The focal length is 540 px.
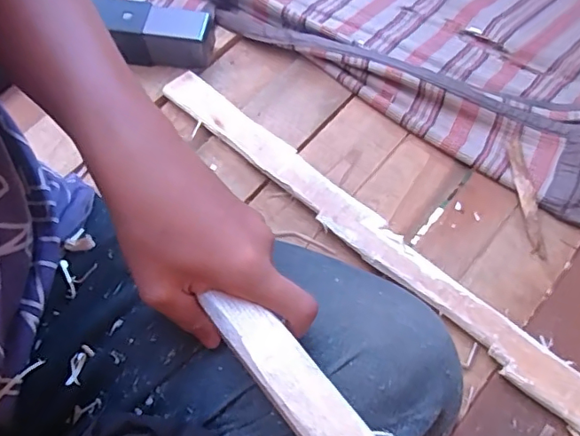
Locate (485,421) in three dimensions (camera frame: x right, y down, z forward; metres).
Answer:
(0.190, 0.197, 0.520)

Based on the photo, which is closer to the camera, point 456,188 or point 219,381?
point 219,381

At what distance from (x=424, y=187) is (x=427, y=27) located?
0.257 meters

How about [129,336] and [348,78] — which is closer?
[129,336]

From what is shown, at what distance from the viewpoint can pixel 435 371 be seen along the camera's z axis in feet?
1.039

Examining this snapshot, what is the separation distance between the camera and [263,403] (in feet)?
1.056

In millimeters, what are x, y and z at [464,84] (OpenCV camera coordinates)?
(221, -168, 693)

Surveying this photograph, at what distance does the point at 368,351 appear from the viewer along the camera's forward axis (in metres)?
0.317

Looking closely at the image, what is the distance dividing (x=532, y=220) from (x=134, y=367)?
46.1 centimetres

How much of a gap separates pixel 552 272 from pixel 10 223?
1.746 ft

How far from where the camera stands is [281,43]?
718 mm

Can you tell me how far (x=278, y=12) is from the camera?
0.730 metres

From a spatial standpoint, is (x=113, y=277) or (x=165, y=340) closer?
(x=165, y=340)

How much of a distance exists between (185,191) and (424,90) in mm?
463

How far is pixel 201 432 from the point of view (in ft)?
1.037

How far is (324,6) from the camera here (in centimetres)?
76.9

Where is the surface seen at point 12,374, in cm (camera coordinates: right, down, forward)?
(-17.8, 10.1, 34.8)

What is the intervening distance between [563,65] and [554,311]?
338 mm

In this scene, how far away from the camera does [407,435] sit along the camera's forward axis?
0.304 meters

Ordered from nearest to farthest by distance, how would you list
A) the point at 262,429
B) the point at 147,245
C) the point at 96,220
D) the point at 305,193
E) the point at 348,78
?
the point at 147,245
the point at 262,429
the point at 96,220
the point at 305,193
the point at 348,78

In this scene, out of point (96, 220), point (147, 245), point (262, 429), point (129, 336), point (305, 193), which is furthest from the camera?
point (305, 193)

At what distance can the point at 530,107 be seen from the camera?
675 millimetres

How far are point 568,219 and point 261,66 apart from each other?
0.424 meters
